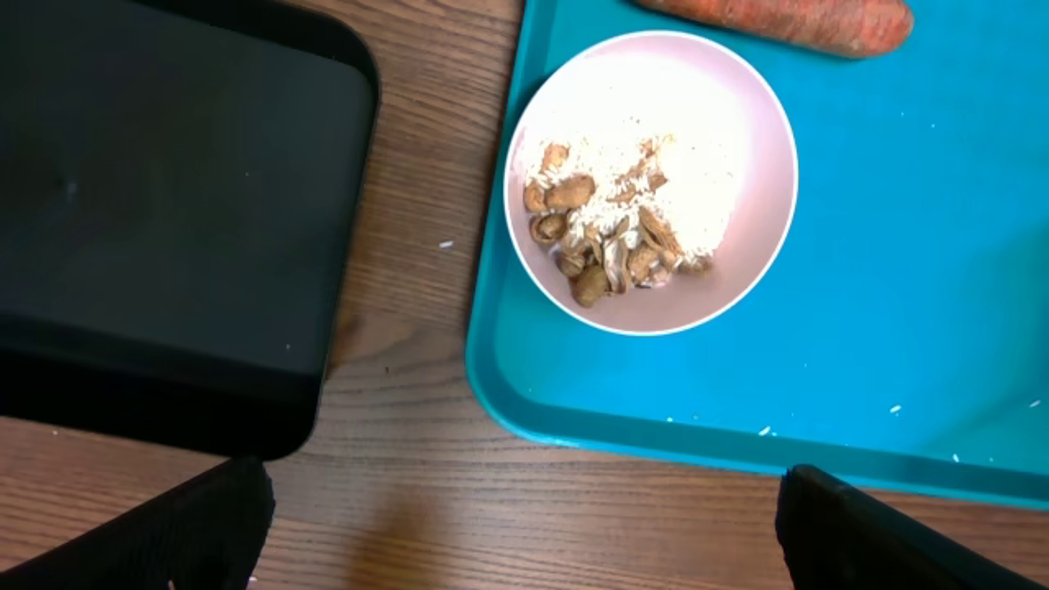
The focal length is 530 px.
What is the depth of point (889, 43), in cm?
23.0
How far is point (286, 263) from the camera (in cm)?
24.9
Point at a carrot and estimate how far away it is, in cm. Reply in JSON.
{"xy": [846, 27], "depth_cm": 22.5}
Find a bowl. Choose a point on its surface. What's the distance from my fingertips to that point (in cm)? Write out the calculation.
Where the fingertips would meet: pixel (519, 485), depth ≈ 9.5 cm
Bowl: pixel (705, 76), depth ≈ 21.3 cm
Forward = object depth − fingertip depth = 21.3 − 9.5 = 11.8 cm
Right of the fingertips ≈ 7.3 cm
Down from the fingertips ≈ -12.2 cm
Total distance = √(forward² + right² + down²) = √(11.8² + 7.3² + (-12.2)²) = 18.5 cm
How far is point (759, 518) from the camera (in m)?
0.31
